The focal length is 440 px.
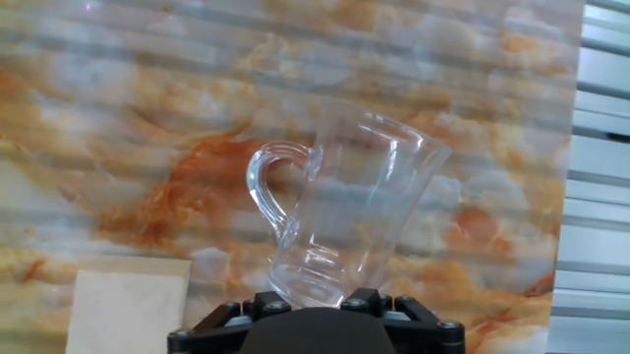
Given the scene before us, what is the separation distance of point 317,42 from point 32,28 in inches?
7.86

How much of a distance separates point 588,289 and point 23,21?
497mm

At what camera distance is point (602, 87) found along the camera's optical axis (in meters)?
0.404

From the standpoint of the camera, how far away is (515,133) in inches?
15.04

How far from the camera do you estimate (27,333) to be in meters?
0.300

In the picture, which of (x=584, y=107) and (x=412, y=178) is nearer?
(x=412, y=178)

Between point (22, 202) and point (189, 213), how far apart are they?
0.358ft

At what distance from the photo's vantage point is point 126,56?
0.317 meters

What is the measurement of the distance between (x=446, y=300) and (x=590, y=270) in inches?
5.60

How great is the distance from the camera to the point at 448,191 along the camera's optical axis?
0.368 m

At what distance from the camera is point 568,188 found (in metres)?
0.394

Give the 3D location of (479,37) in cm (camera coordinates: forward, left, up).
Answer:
(37.7, -13.6, 12.3)

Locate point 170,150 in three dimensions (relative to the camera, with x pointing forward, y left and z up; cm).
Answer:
(32.2, 10.7, 2.3)

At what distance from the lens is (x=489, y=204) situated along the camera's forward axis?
0.375m

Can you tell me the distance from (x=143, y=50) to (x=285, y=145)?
12.2cm

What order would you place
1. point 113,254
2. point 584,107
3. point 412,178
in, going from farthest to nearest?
point 584,107
point 412,178
point 113,254

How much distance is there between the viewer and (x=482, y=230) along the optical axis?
0.374 m

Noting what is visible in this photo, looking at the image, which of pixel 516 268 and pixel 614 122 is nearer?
pixel 516 268

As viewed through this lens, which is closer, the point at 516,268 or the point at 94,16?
the point at 94,16

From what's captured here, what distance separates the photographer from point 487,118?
0.377 m

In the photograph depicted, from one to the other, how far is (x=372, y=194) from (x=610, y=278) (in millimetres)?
239

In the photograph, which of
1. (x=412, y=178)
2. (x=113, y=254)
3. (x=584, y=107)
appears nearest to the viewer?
(x=113, y=254)

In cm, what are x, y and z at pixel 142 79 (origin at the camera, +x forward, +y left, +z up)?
(31.9, 12.6, 7.5)
